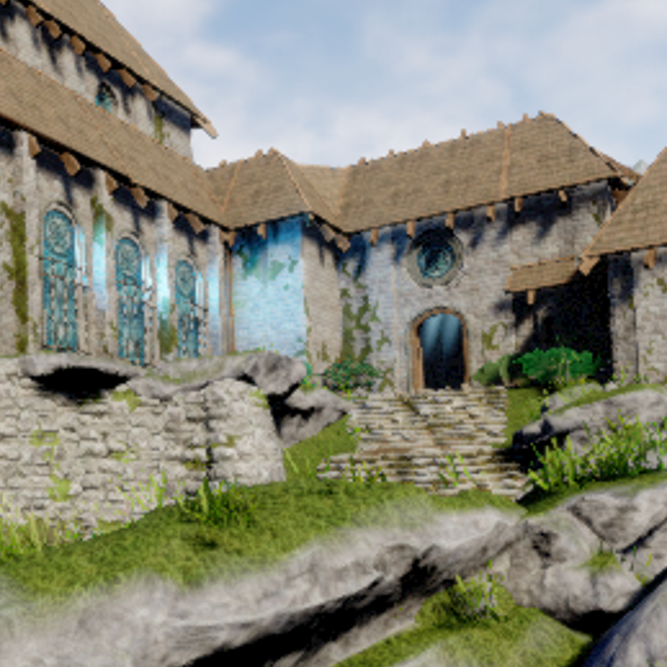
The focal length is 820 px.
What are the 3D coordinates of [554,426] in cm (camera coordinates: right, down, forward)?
(470, 214, 1878)

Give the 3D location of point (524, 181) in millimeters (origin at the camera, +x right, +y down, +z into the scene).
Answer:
(5842, -4622, 28528)

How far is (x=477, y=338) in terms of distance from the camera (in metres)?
28.4

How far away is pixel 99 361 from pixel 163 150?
12647 mm

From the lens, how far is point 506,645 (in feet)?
28.0

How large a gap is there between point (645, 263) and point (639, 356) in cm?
240

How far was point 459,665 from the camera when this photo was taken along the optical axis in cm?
816

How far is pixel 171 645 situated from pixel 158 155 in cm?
2329

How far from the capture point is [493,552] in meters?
9.53

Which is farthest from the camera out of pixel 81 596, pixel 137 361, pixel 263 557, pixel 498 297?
pixel 498 297

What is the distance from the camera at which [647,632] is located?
23.4ft

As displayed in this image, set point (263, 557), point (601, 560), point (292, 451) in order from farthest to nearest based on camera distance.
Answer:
1. point (292, 451)
2. point (601, 560)
3. point (263, 557)

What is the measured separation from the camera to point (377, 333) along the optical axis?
29666 millimetres

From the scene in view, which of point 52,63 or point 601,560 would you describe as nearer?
point 601,560

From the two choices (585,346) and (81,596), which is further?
(585,346)

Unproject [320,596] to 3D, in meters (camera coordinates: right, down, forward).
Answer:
(-0.13, 2.50, 7.62)

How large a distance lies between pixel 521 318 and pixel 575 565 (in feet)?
63.2

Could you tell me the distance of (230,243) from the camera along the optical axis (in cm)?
2862

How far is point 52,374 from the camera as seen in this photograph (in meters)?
17.9

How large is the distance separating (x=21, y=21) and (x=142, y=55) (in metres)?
8.30

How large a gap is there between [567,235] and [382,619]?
21.1 m

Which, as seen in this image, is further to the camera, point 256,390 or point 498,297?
point 498,297

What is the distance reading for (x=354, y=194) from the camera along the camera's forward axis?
31717 mm
